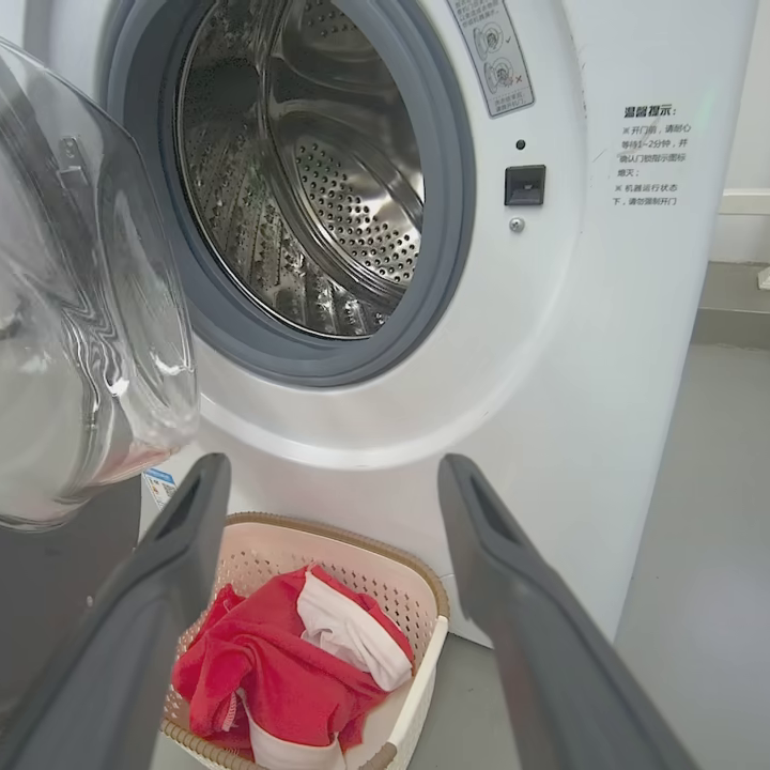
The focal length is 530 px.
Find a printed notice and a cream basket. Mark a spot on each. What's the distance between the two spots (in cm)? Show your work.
Printed notice: at (657, 132), depth ≈ 24.8 cm
Cream basket: at (272, 543), depth ≈ 61.3 cm
Offset across the image ≈ 35.3 cm
Depth offset = 61.3 - 24.8 = 36.5 cm
Straight-line distance = √(offset across the image² + depth offset²) = √(35.3² + 36.5²) = 50.8 cm
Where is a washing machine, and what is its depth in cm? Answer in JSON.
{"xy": [396, 183], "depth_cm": 70.7}
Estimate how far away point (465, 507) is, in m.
0.089
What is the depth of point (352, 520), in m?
0.547
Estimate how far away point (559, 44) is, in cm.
25.9
